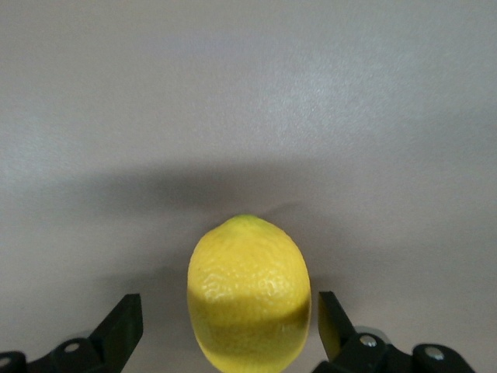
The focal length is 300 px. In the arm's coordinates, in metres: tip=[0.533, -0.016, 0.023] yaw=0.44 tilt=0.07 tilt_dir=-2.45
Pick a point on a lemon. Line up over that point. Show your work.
Lemon: pixel (248, 291)
Spot straight below the gripper: (230, 297)
Error right in the image ~ 0.013 m
Error up in the image ~ 0.017 m
Image right, in the arm's axes = (cos(yaw), sin(yaw)) = (cos(0.44), sin(0.44)) = (0.905, 0.426)
Image up, in the arm's axes = (-sin(yaw), cos(yaw)) = (-0.426, 0.905)
Move = error right * image right + error up * image up = 0.013 * (0.905, 0.426) + 0.017 * (-0.426, 0.905) = (0.005, 0.021) m
Goal = tip + move = (0.533, -0.016) + (0.005, 0.021) = (0.538, 0.005) m
Distance to move = sqrt(0.005**2 + 0.021**2) = 0.022 m
Lined up before moving (within 0.02 m)? 0.022 >= 0.02, so no
